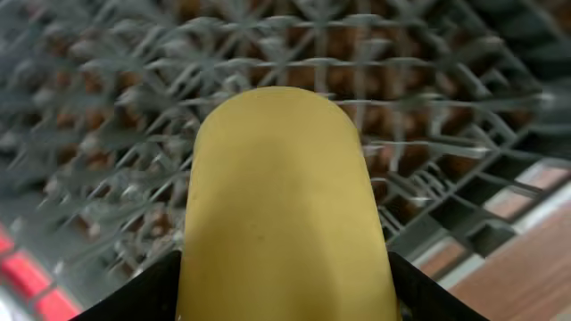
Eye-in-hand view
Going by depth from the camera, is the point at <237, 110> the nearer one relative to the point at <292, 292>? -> no
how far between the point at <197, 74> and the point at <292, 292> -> Roughly 0.270 metres.
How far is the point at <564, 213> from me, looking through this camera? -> The depth is 0.269 metres.
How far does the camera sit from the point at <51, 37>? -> Close to 0.308 metres.
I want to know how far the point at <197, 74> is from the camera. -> I'd estimate 0.295 metres.
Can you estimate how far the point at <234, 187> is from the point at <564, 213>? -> Somewhere around 0.337 metres.
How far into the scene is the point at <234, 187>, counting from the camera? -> Its depth is about 0.083 metres.
